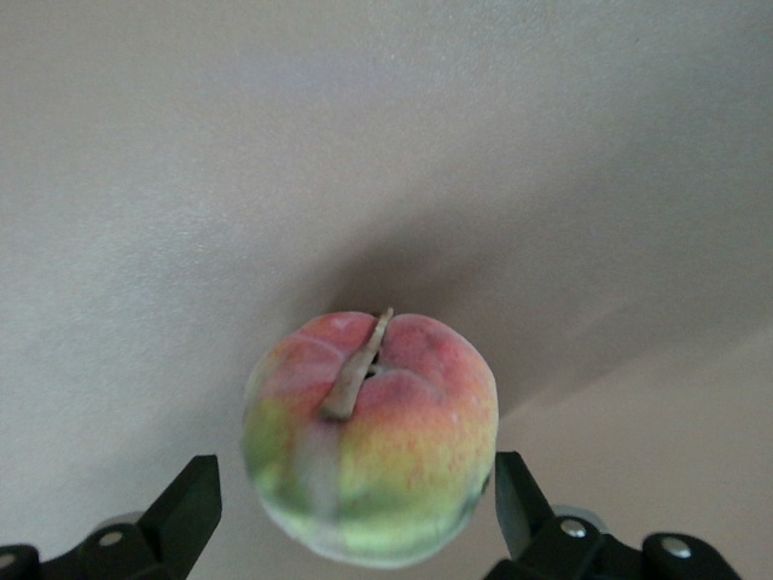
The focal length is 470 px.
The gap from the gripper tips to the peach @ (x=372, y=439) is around 5.0 cm.
